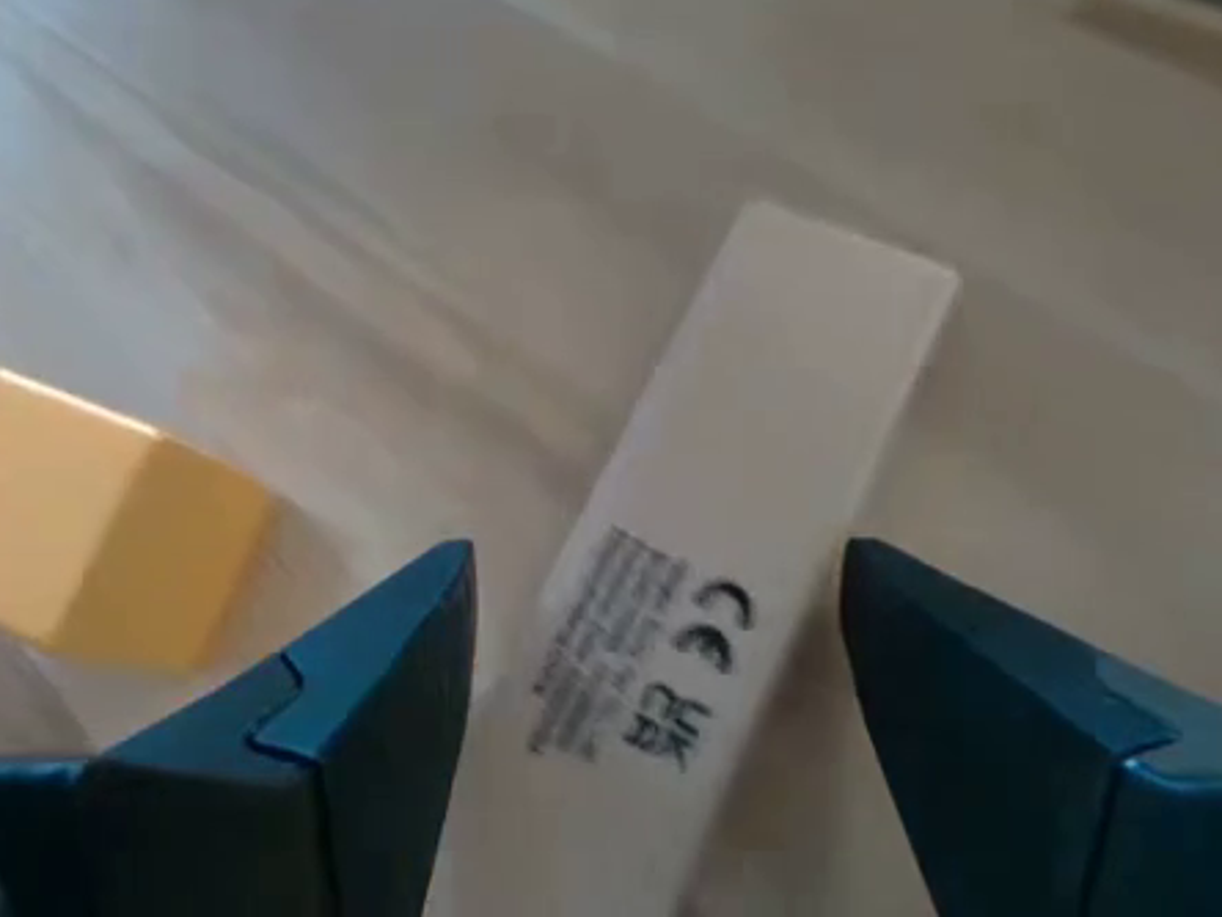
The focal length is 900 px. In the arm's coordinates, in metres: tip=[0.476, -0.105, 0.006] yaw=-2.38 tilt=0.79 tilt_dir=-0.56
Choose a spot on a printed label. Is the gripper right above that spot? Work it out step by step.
Printed label: pixel (642, 648)
Where the gripper would land: (675, 584)
Gap right in the image: about -0.005 m
Gap up in the image: about -0.008 m
Image right, in the arm's axes = (cos(yaw), sin(yaw)) = (cos(-2.38), sin(-2.38)) = (-0.724, -0.690)
Image up, in the arm's axes = (-sin(yaw), cos(yaw)) = (0.690, -0.724)
Move = gap right * image right + gap up * image up = -0.005 * (-0.724, -0.690) + (-0.008) * (0.690, -0.724) = (-0.002, 0.009) m
Target = tip + move = (0.476, -0.105) + (-0.002, 0.009) = (0.474, -0.096) m
Length of the move = sqrt((-0.002)^2 + 0.009^2) = 0.009 m
Lined up (within 0.02 m)? 0.009 < 0.02, so yes
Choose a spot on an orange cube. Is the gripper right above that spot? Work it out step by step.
Orange cube: pixel (86, 521)
Where the gripper would land: (675, 584)
Gap right in the image: about -0.069 m
Gap up in the image: about 0.006 m
Image right, in the arm's axes = (cos(yaw), sin(yaw)) = (cos(-2.38), sin(-2.38)) = (-0.724, -0.690)
Image up, in the arm's axes = (-sin(yaw), cos(yaw)) = (0.690, -0.724)
Move = gap right * image right + gap up * image up = -0.069 * (-0.724, -0.690) + 0.006 * (0.690, -0.724) = (0.054, 0.043) m
Target = tip + move = (0.476, -0.105) + (0.054, 0.043) = (0.530, -0.062) m
Length of the move = sqrt(0.054^2 + 0.043^2) = 0.069 m
Lined up (within 0.02 m)? 0.069 >= 0.02, so no
